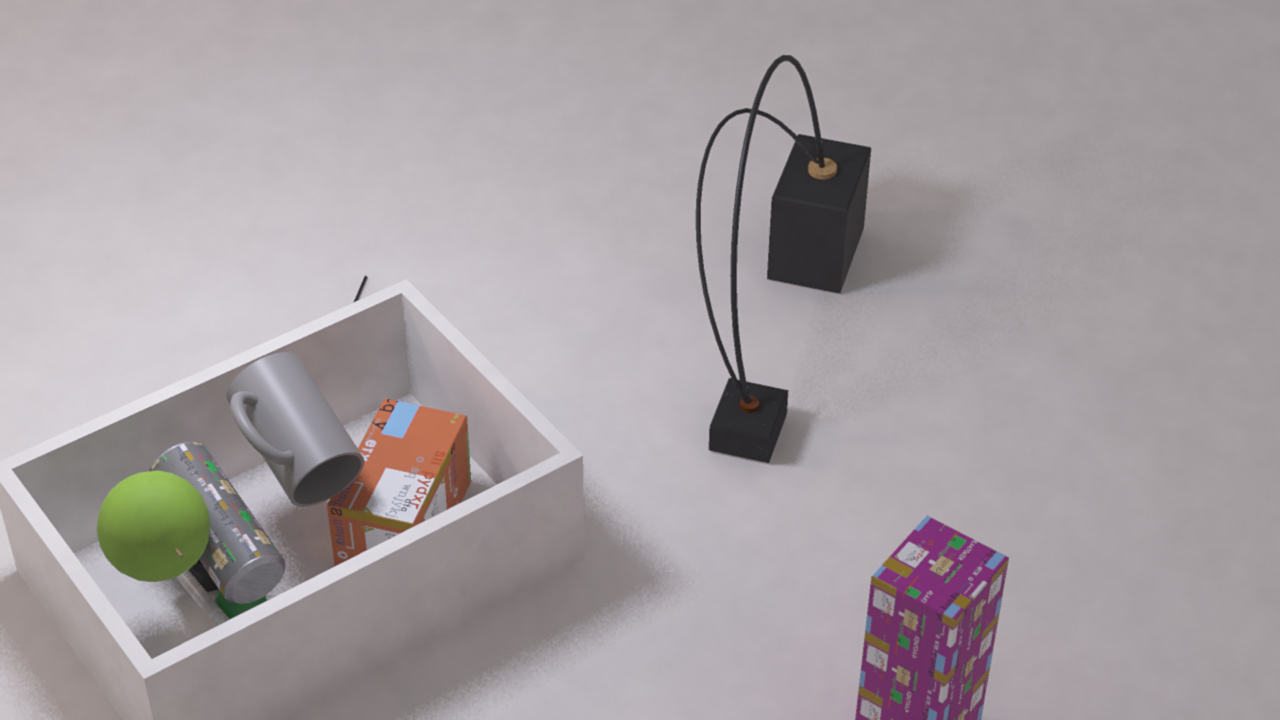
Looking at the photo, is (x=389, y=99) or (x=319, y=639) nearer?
(x=319, y=639)

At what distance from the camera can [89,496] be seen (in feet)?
5.977

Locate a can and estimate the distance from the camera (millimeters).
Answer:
(231, 527), 1736 millimeters

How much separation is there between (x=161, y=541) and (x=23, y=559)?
181 millimetres

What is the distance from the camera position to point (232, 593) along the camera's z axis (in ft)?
5.663

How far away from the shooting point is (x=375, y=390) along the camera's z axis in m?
1.959

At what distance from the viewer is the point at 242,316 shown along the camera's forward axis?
2066 millimetres

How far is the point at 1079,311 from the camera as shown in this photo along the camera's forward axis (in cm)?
207.8

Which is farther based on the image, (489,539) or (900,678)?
(489,539)

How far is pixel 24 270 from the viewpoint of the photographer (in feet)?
6.926

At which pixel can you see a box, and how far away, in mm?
[401, 477], 1803 mm

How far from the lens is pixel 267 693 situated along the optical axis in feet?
5.568

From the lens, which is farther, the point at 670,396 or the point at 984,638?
the point at 670,396

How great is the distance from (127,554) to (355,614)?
0.572 ft

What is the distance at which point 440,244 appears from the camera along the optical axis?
7.030ft

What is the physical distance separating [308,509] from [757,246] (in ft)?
1.706

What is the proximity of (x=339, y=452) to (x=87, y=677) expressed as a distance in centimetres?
26.5

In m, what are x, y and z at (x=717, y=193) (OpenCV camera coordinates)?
(0.075, -0.162, 2.202)

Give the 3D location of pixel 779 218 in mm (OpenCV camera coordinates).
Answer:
(126, -128, 2053)
